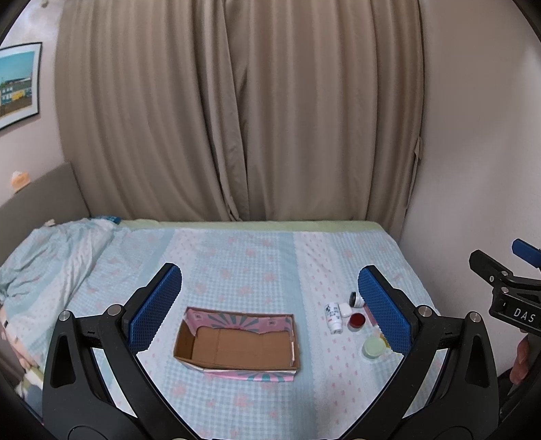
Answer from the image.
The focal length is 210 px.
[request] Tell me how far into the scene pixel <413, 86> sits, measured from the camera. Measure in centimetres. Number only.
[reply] 61.3
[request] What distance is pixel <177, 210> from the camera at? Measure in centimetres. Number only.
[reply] 101.7
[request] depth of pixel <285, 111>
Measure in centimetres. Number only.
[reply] 78.8
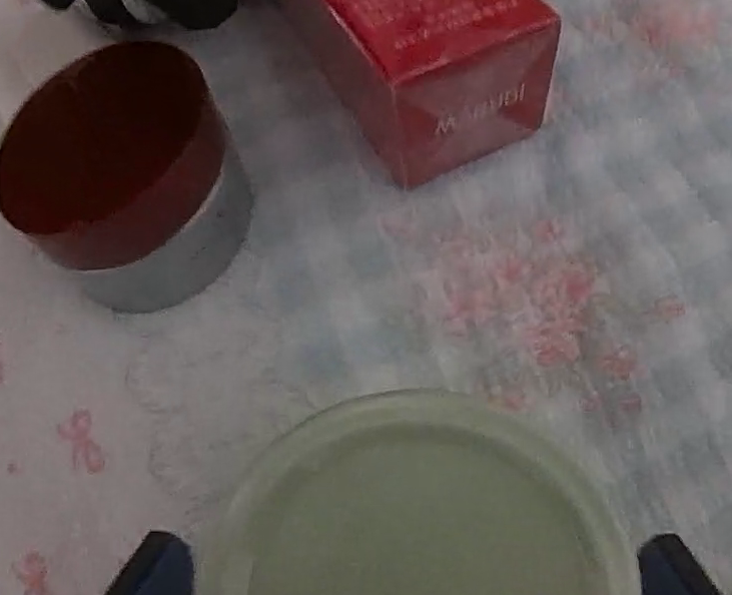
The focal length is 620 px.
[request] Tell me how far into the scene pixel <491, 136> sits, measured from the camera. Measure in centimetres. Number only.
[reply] 12.7
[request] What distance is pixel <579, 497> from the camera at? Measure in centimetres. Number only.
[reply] 8.0
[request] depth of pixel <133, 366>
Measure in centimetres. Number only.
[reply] 12.4
